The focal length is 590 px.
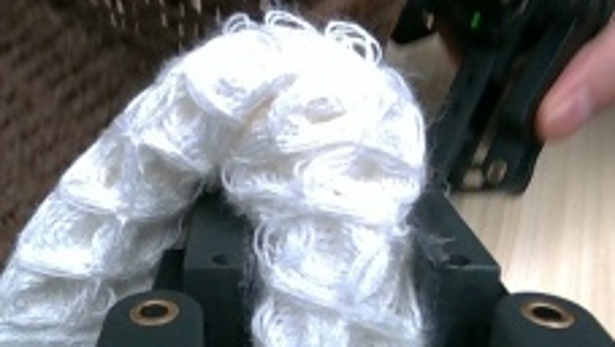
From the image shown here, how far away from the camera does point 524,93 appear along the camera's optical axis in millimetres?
179

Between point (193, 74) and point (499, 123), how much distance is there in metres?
0.13

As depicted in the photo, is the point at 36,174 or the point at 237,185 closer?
the point at 237,185

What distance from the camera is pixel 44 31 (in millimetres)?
274

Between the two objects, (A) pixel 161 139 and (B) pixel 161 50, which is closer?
(A) pixel 161 139

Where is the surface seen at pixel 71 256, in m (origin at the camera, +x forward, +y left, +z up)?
(0.081, 0.034, -0.012)

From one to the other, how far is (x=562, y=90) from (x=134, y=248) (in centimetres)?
14.1

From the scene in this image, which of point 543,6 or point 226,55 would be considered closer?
point 226,55

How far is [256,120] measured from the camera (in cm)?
7.9

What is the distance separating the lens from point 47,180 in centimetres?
22.8

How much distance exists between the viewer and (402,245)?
80mm

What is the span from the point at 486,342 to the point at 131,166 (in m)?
0.05

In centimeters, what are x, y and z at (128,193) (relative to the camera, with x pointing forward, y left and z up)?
(8.3, 2.6, -0.3)

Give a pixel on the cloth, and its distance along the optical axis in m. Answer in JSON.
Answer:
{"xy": [299, 166], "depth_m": 0.078}

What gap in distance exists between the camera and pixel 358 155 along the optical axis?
3.10 inches

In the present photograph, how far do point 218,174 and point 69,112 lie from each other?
18.8 cm

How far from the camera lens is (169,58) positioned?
0.24 meters

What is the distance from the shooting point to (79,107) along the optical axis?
0.819ft
